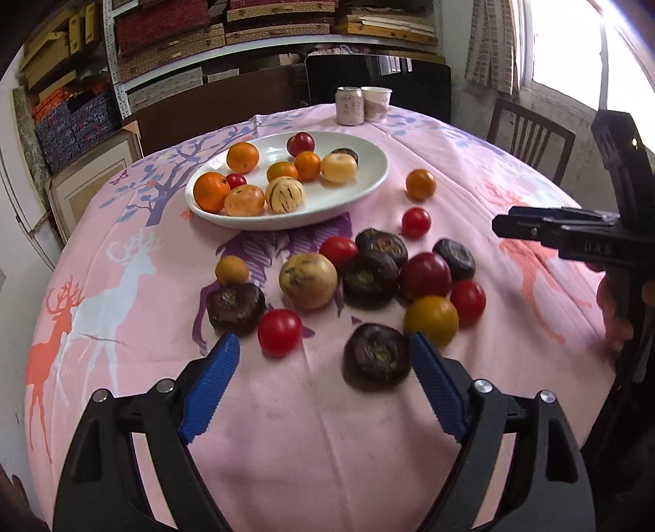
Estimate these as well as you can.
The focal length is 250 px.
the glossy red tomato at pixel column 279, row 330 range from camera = 5.9 inches.
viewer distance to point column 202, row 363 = 3.4 inches.
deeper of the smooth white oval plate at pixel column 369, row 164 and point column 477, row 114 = Point column 477, row 114.
